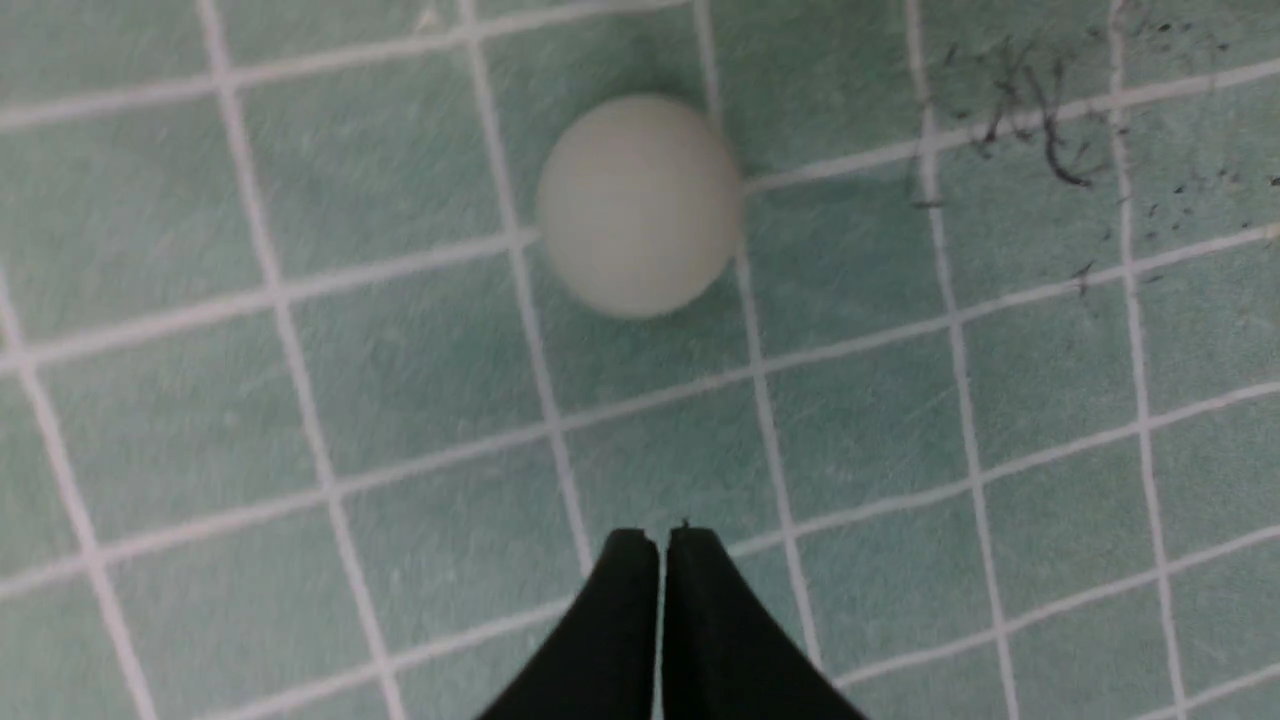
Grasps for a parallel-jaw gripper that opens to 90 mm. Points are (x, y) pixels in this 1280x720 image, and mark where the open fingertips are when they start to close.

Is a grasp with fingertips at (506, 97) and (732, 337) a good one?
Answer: Yes

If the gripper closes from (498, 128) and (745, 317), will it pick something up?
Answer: Yes

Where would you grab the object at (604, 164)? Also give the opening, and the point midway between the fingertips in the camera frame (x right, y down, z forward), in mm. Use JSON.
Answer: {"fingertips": [[558, 337], [719, 79]], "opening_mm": 64, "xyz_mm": [-1, -35, 192]}

